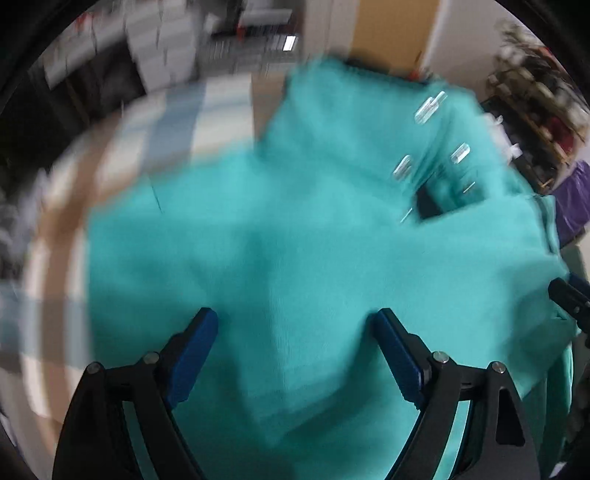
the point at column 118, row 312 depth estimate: 9 cm
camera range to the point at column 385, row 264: 11 cm
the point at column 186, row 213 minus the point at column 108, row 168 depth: -3 cm
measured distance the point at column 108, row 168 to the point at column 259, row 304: 20 cm
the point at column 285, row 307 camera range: 10 cm
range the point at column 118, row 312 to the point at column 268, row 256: 9 cm
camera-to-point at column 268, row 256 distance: 11 cm
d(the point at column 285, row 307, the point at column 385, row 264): 6 cm
